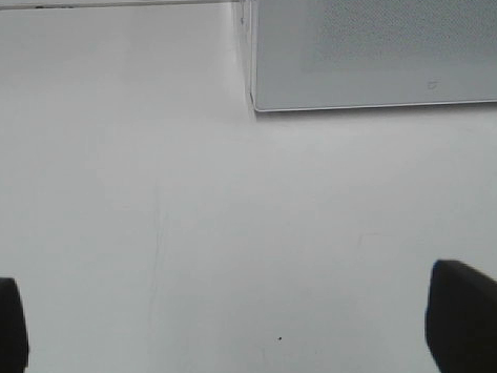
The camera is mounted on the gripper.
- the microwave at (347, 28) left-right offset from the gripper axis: right: 4.3 inches
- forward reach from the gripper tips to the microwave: 14.6 inches
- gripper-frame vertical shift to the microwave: up: 1.4 inches
